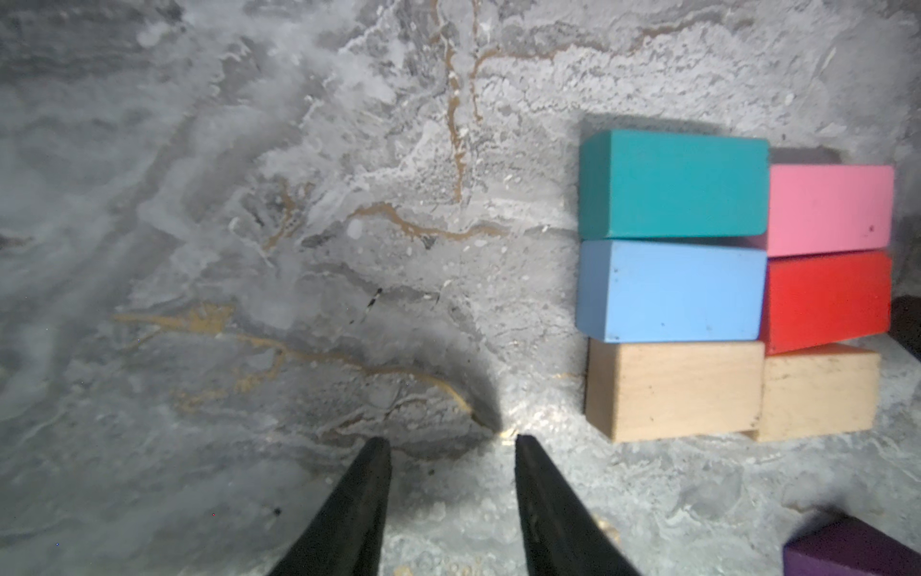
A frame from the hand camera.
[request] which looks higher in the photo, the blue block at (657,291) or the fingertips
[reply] the blue block at (657,291)
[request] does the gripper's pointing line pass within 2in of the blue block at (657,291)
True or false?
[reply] false
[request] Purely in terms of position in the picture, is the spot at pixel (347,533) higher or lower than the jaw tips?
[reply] lower
